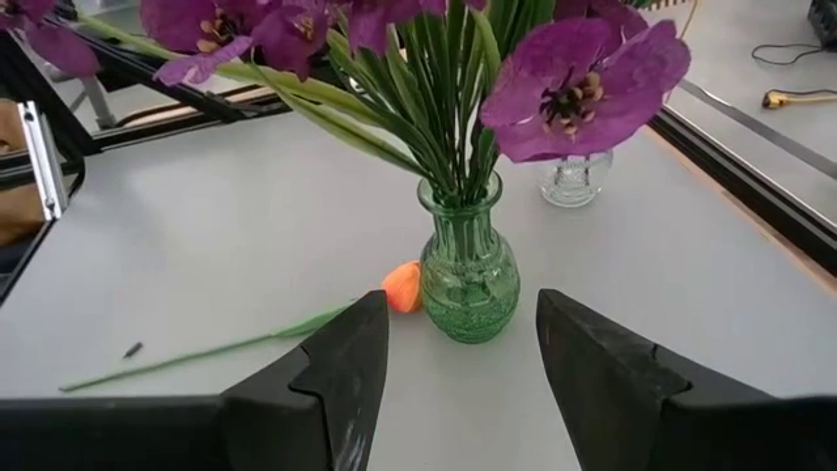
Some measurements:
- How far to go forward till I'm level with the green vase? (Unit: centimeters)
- about 15.5 centimetres
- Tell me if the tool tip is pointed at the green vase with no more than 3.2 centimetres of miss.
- no
